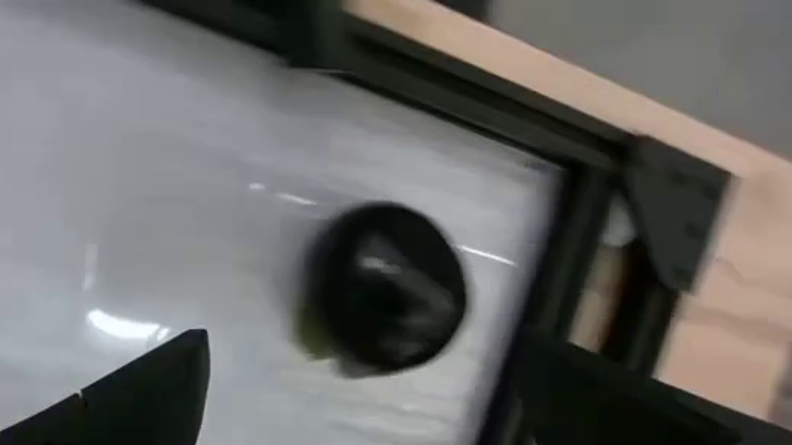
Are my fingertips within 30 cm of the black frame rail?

Yes.

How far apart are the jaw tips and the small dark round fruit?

6.8 cm.

